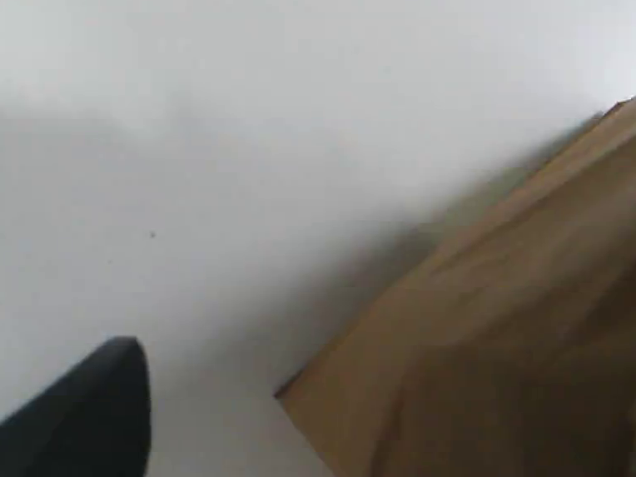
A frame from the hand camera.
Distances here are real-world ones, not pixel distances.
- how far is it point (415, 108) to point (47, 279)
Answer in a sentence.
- It comes to 17.0 cm.
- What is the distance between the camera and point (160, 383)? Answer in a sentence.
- It's 30.1 cm away.
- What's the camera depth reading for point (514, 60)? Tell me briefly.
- Close to 33.9 cm.
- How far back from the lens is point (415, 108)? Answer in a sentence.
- It's 33.0 cm away.
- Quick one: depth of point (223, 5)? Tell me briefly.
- 32.3 cm or so.
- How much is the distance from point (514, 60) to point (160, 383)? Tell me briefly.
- Just about 20.9 cm.
